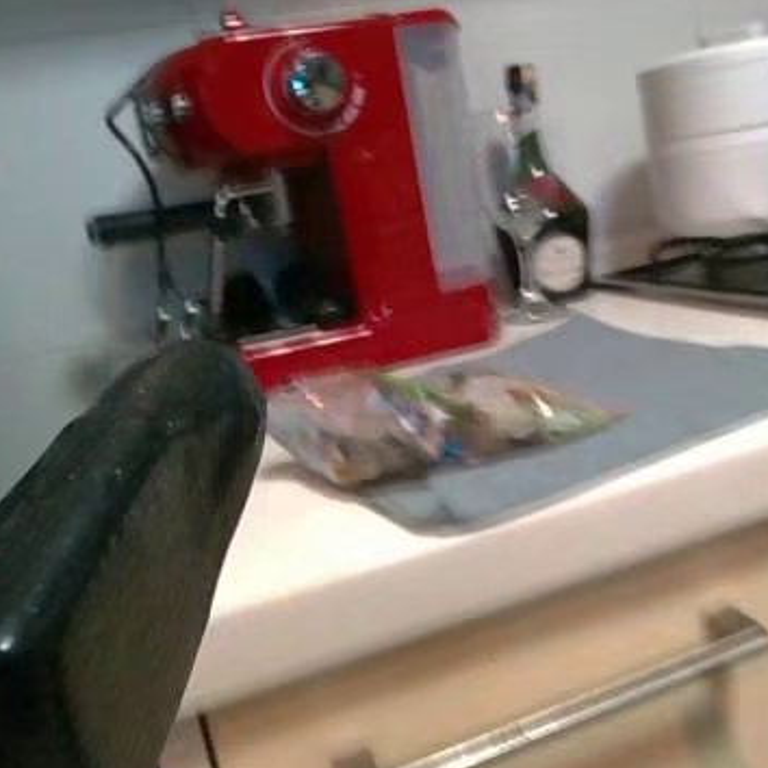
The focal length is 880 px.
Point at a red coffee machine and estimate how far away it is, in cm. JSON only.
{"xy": [328, 126], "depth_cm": 65.4}
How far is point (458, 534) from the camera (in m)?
0.343
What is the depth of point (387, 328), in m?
0.683
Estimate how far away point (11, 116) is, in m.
0.801
